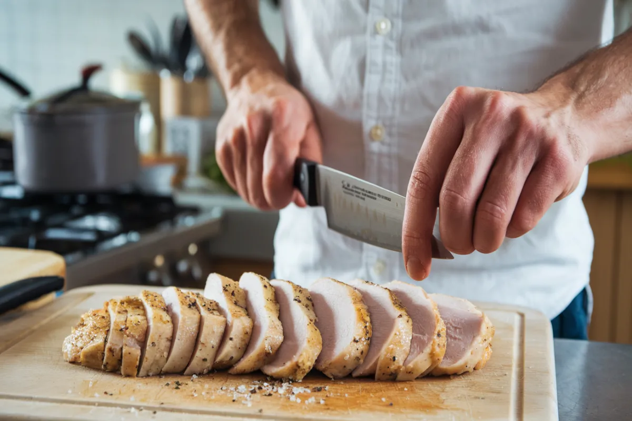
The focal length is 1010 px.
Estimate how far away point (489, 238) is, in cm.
97.3
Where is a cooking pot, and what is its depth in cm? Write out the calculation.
Pixel: (76, 141)
Opposite edges: (13, 156), (137, 126)
Span in pixels = sqrt((137 - 13)^2 + (156 - 126)^2) = 128 px
True span ≈ 20.6 cm
Distance = focal length * true span / span in pixels = 1010 * 20.6 / 128 = 162.5 cm
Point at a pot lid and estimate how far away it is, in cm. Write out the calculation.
Pixel: (82, 99)
Opposite edges: (26, 108), (139, 101)
Span in pixels = sqrt((139 - 26)^2 + (108 - 101)^2) = 113 px
True span ≈ 18.7 cm
Distance = focal length * true span / span in pixels = 1010 * 18.7 / 113 = 167.1 cm
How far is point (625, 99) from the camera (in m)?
1.060
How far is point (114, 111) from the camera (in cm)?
167.1
